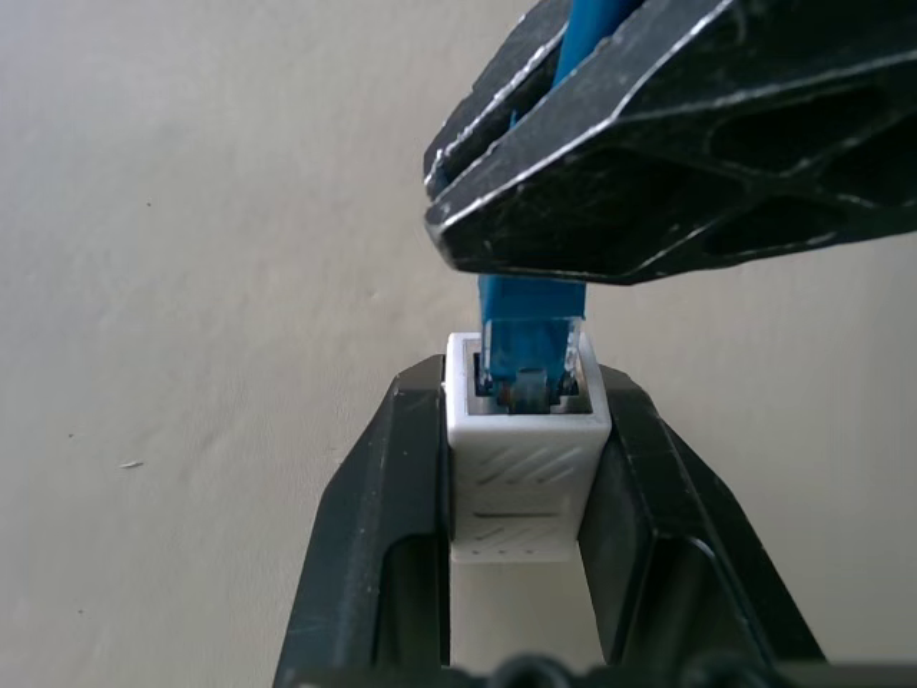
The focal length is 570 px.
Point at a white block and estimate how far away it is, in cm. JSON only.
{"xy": [523, 469], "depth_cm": 7.3}
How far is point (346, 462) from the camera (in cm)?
6.8
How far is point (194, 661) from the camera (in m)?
0.089
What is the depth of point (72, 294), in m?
0.104
